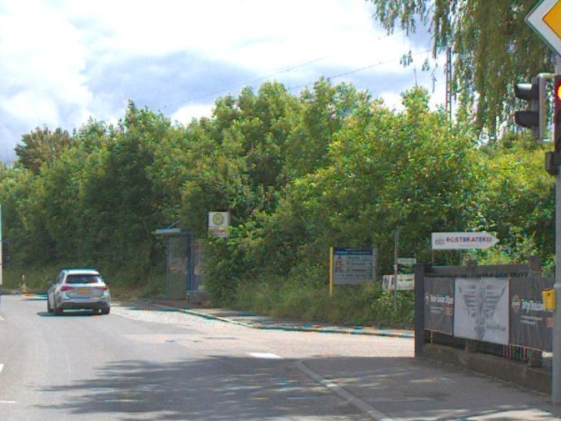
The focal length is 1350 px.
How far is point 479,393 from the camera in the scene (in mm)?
15252

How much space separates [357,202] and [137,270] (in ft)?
97.1

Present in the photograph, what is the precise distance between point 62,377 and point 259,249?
29.2 m

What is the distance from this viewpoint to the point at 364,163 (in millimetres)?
42787

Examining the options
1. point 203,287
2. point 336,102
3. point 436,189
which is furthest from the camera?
point 203,287

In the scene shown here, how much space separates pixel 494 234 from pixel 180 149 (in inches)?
890

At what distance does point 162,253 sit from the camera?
66470mm

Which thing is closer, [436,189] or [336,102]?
[436,189]

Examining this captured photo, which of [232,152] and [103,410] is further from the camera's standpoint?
[232,152]

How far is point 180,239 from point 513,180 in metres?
19.0

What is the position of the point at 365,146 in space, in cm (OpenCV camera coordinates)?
(262, -190, 4204)

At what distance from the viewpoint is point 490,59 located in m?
22.2

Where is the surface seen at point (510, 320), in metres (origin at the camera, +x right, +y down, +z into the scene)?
(2.85, 1.30, 16.81)

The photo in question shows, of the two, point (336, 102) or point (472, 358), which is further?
point (336, 102)

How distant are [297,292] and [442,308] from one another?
23.2 meters

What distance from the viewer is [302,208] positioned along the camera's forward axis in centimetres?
4707

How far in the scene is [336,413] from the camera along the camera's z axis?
1392 centimetres

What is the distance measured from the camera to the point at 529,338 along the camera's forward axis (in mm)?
16048

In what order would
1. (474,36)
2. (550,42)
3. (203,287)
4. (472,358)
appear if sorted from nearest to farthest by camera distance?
(550,42), (472,358), (474,36), (203,287)

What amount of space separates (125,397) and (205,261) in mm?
35031

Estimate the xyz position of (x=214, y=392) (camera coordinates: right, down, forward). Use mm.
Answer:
(-801, 2108, 16279)

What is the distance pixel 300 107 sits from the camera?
5362 centimetres

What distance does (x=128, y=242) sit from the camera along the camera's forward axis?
6654cm
